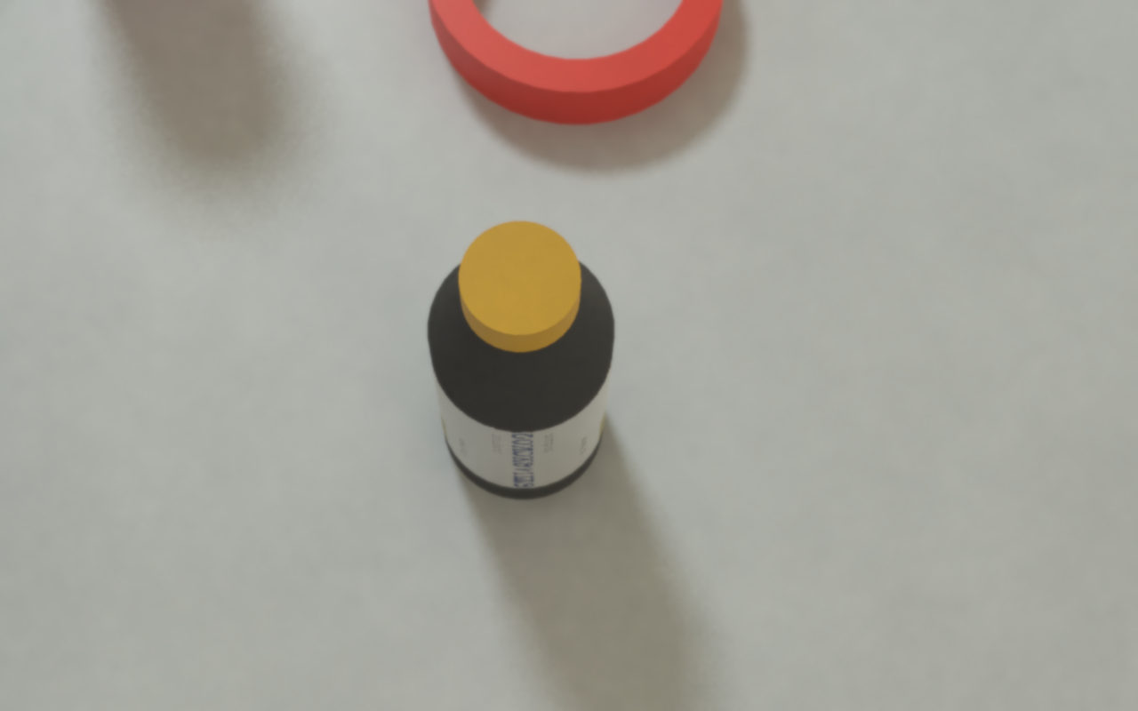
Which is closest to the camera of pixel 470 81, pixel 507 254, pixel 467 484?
pixel 507 254

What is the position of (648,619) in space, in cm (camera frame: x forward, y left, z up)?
(54.9, -2.4, -7.9)

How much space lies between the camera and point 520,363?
0.461 metres

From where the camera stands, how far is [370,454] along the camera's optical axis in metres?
0.564

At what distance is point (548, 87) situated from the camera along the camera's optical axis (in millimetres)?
578

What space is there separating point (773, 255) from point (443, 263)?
0.349 ft

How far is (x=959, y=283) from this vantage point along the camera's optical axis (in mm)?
585

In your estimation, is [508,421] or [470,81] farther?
[470,81]

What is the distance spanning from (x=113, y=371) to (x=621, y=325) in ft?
0.525

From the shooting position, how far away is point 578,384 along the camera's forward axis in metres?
0.475

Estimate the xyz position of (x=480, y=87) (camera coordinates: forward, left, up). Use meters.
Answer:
(0.599, 0.029, 0.088)

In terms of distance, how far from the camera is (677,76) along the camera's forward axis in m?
0.595

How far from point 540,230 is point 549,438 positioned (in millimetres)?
71

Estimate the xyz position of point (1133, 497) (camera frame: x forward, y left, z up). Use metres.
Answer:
(0.563, -0.174, -0.044)

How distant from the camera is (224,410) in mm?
567

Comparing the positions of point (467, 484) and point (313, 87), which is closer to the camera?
point (467, 484)

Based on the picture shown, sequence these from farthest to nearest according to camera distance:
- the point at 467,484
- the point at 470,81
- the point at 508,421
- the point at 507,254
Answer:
the point at 470,81 → the point at 467,484 → the point at 508,421 → the point at 507,254

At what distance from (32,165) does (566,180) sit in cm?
17.4

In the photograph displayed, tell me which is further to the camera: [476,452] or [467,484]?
[467,484]

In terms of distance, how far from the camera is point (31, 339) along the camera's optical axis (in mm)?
574

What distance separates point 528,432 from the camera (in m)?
0.488

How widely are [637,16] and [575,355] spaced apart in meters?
0.186

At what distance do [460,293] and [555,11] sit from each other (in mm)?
179
